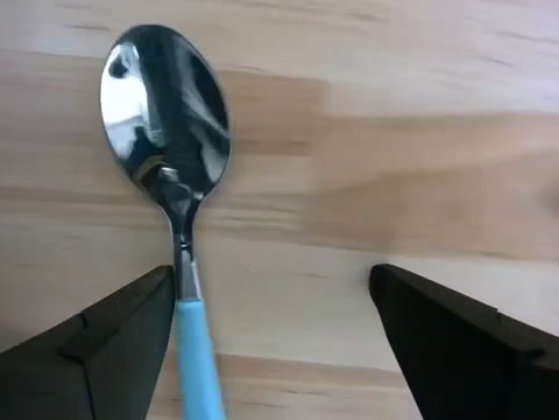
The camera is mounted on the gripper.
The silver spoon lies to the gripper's left.
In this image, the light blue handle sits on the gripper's left.
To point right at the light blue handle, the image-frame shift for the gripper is down.
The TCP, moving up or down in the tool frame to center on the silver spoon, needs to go 4.7 cm up.
